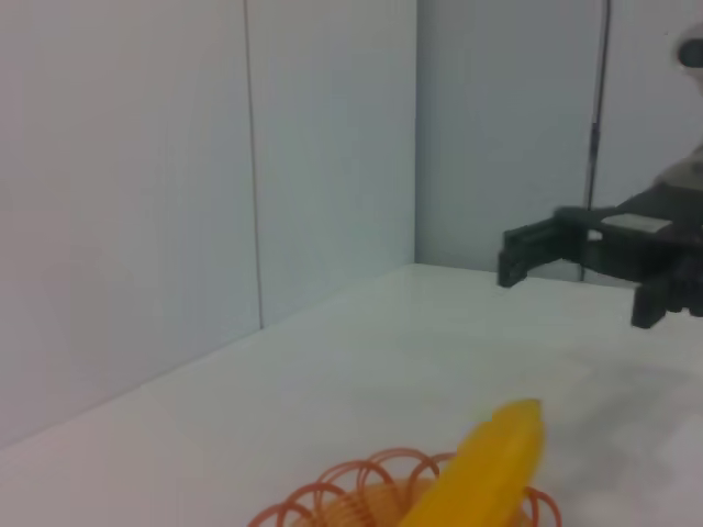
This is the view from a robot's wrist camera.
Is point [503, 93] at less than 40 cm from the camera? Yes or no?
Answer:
No.
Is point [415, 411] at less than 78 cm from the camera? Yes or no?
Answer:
Yes.
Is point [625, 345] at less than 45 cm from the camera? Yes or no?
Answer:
No.
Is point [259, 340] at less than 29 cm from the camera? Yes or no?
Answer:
No.
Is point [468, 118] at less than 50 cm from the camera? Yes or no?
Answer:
No.
